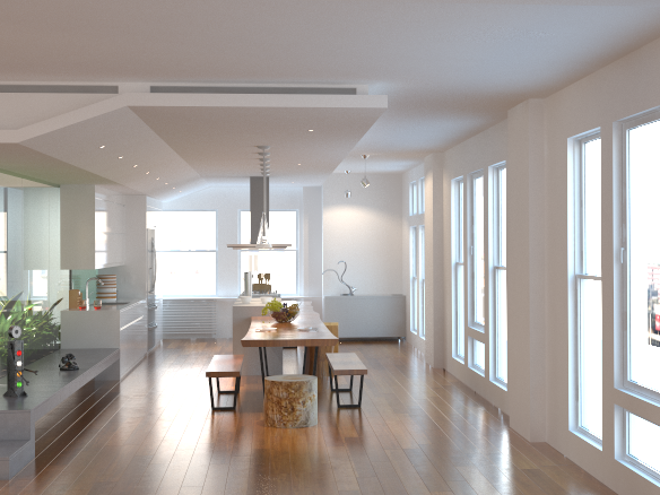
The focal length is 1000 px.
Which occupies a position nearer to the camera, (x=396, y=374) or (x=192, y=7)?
(x=192, y=7)

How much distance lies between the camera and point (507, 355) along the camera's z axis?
29.9 ft

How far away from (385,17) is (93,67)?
7.53 feet

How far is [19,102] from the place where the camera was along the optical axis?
7007 millimetres

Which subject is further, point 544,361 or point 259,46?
point 544,361

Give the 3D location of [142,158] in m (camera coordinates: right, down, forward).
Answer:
(-1.86, -0.88, 10.03)

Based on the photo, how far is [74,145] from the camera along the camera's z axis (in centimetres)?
779

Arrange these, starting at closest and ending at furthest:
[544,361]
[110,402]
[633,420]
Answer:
[633,420] < [544,361] < [110,402]

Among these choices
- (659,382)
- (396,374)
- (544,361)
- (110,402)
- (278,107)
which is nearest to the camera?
(659,382)

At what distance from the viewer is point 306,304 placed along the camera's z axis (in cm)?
1430

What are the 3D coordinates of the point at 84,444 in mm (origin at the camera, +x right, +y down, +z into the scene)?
(-1929, 1548, 7952)

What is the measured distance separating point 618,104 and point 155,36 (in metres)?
2.83

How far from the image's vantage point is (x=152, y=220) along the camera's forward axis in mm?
14852

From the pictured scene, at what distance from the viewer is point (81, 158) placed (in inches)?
340

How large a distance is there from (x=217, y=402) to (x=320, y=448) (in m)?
2.48

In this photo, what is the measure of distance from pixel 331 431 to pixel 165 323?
8.82 meters

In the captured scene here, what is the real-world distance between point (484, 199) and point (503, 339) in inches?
57.4

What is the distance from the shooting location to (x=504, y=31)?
5327mm

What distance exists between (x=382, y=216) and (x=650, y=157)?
420 inches

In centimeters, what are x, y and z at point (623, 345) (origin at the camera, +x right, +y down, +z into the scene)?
(185, 62, 626)

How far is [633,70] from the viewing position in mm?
5895

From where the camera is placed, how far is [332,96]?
7003 millimetres

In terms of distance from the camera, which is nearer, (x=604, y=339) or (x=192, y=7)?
(x=192, y=7)
